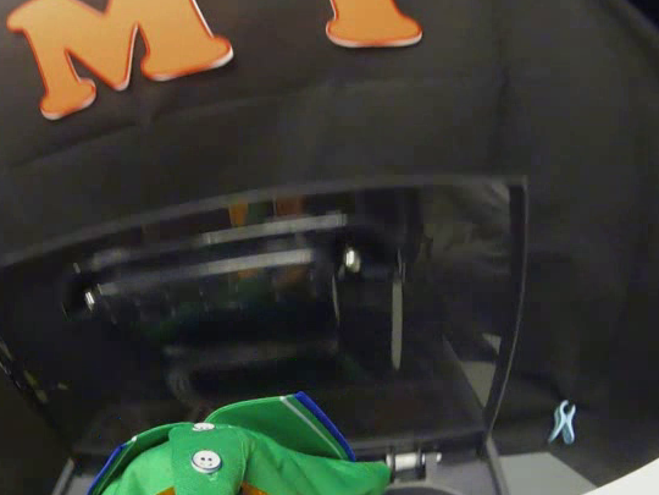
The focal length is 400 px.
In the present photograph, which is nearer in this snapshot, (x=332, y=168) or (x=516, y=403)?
(x=332, y=168)

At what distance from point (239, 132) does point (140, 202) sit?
0.249 metres

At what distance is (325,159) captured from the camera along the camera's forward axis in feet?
2.244

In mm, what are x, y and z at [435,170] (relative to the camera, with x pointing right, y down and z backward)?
(197, -164, -703)

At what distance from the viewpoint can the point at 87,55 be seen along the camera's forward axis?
1.826 feet

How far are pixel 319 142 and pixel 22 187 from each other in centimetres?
62.9

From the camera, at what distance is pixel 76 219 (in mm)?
718

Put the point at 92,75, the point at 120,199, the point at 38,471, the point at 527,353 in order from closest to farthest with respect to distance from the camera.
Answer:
the point at 38,471
the point at 92,75
the point at 120,199
the point at 527,353

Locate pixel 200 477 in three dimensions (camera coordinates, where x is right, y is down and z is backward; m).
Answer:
(-0.039, 0.088, -0.108)

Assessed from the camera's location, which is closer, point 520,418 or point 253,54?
point 253,54

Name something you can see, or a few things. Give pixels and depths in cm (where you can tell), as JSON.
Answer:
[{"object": "hinge", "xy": [413, 462]}, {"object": "green garment", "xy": [217, 477], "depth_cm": 11.0}, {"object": "washing machine lid", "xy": [272, 300]}]

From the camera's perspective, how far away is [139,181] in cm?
68.4

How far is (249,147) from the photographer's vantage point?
66.6 cm

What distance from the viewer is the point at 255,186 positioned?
70.1 cm

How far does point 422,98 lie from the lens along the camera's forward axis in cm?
65.1

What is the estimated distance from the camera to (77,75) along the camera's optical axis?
57.2cm

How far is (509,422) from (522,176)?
753 mm

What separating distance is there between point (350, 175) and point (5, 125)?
703mm
